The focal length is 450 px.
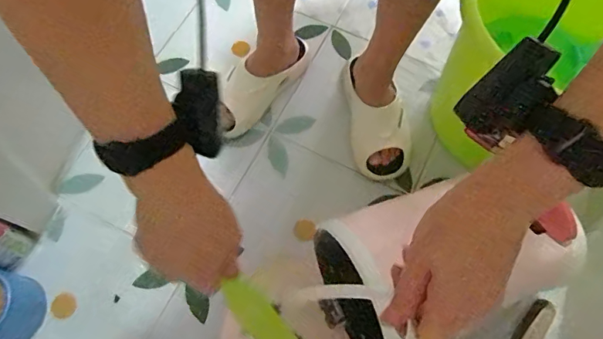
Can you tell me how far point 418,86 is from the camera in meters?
0.976

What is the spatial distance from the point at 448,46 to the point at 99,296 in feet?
2.684

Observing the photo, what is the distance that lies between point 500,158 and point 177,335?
61.7 cm

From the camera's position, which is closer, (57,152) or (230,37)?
(57,152)

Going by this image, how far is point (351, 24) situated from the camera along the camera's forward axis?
1014 mm

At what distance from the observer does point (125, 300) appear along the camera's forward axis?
74.3 cm

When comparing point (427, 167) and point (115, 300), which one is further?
point (427, 167)

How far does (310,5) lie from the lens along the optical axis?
1027mm

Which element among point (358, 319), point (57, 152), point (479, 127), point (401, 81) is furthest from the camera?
point (401, 81)

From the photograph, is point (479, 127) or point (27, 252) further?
point (27, 252)

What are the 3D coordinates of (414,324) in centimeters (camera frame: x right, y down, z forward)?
(7.9, 10.8, 32.1)

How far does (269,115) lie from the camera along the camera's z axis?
906 millimetres

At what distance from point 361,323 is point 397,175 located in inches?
10.91

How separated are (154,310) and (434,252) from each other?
1.852 ft

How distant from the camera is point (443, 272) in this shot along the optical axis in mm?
322

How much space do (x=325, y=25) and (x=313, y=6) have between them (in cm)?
6.5

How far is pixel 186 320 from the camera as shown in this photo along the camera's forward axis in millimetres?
754

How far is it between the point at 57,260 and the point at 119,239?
0.102 m

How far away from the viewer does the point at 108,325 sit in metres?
0.722

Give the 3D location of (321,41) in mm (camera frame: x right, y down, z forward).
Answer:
(44, -280, 983)

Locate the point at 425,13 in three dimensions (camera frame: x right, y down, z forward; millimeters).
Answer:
(197, -250, 725)

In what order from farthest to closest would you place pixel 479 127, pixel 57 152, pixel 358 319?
pixel 57 152
pixel 358 319
pixel 479 127

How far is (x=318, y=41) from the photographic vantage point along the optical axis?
982 mm
